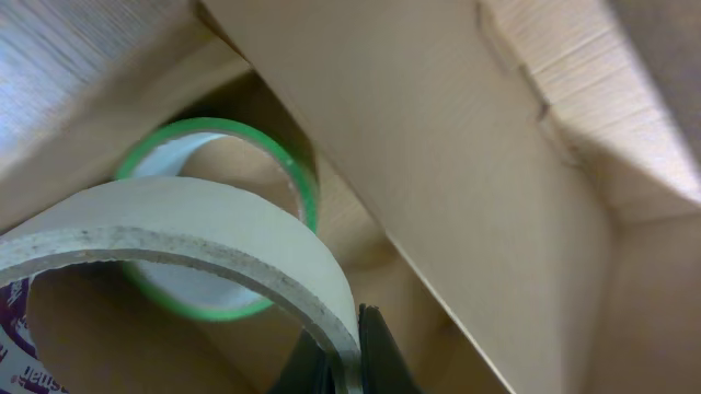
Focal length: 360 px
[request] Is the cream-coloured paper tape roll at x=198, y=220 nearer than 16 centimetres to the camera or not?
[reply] yes
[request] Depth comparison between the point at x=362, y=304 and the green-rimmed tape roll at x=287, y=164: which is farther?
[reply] the point at x=362, y=304
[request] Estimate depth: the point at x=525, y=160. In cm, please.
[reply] roughly 16.5 centimetres
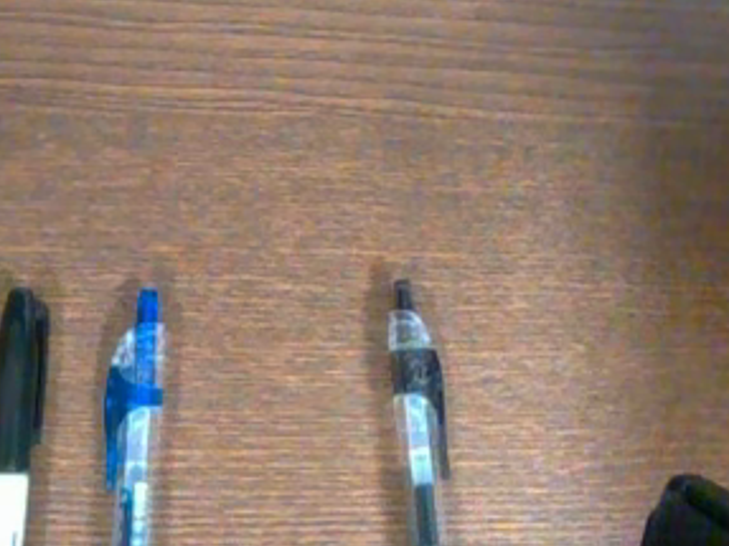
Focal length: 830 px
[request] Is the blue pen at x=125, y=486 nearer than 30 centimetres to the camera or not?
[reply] yes
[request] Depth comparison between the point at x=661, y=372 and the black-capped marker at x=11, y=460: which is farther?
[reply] the point at x=661, y=372
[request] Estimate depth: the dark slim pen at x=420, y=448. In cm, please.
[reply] roughly 23.4 centimetres
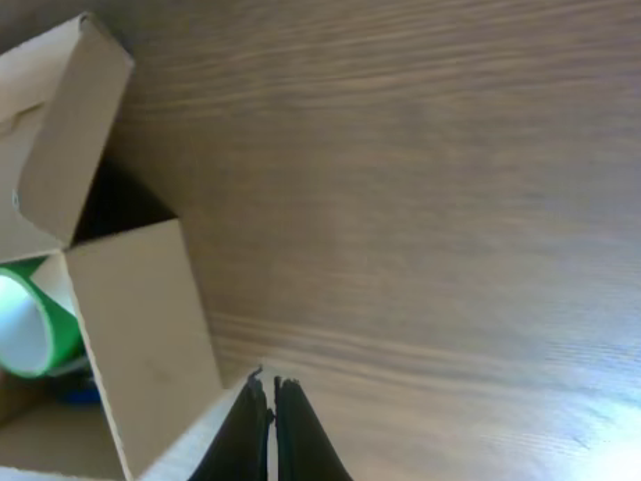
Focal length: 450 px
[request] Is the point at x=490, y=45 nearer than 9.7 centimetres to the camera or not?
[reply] no
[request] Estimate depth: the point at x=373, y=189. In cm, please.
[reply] roughly 26.2 centimetres
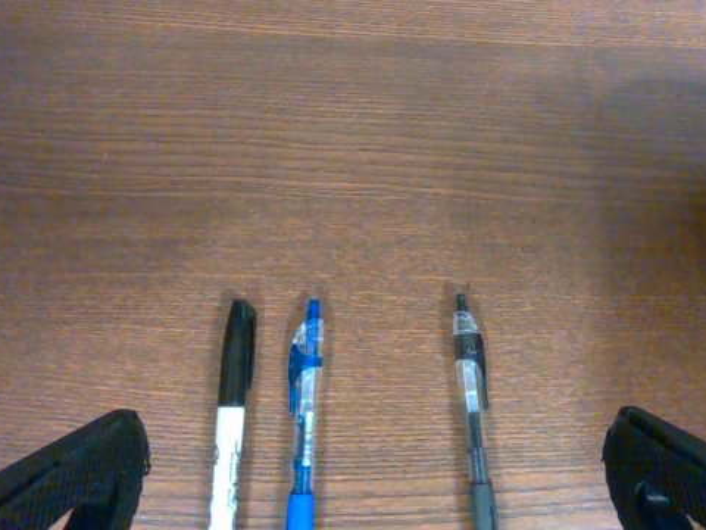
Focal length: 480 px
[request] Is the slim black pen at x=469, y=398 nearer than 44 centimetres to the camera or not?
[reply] yes
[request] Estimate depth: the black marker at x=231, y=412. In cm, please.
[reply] roughly 22.0 centimetres
